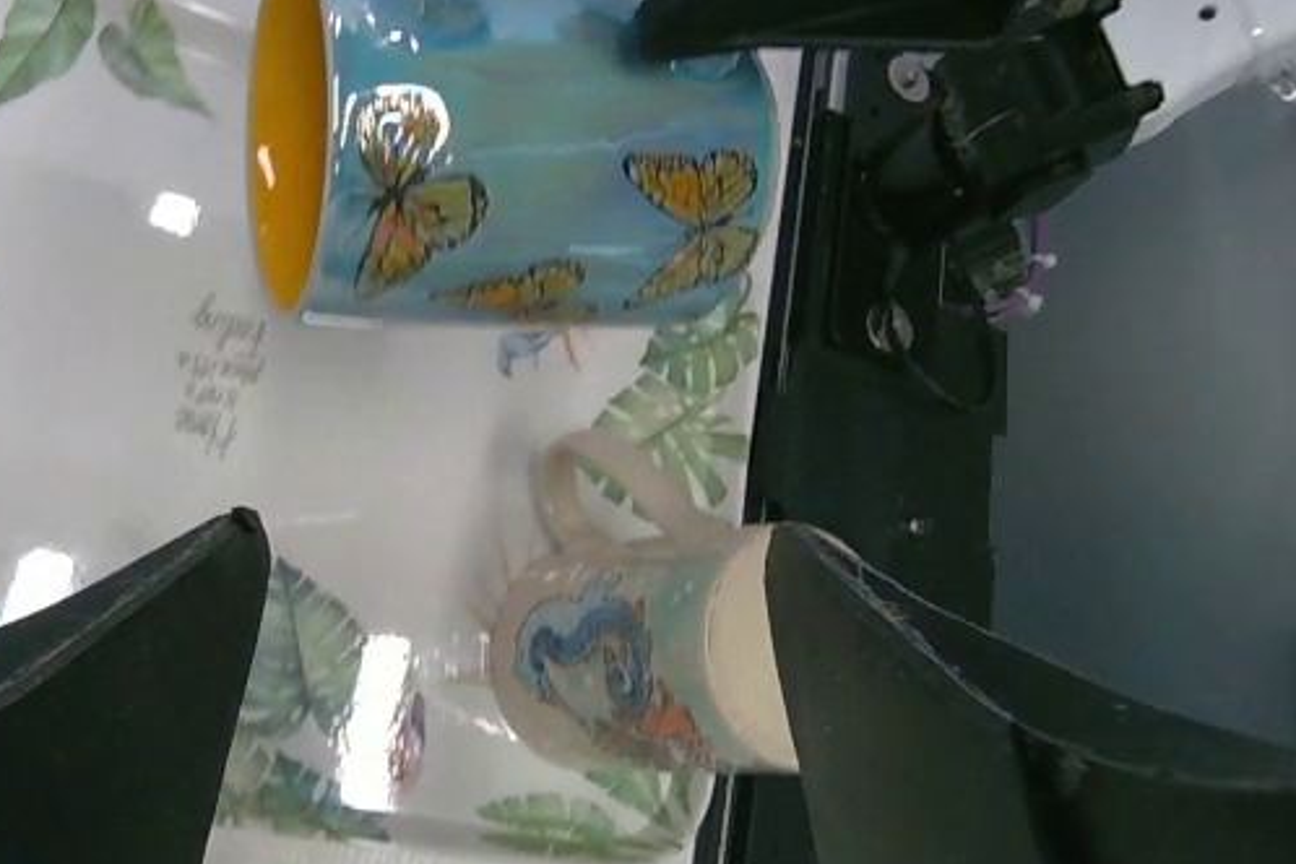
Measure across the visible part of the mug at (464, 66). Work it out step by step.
Actual size ≈ 12.4 cm
Edge pixels: (253, 66), (758, 66)
Size in pixels = 758 - 253 = 505 px
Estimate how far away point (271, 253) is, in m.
0.254
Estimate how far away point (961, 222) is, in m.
0.536
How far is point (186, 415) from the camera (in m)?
0.389
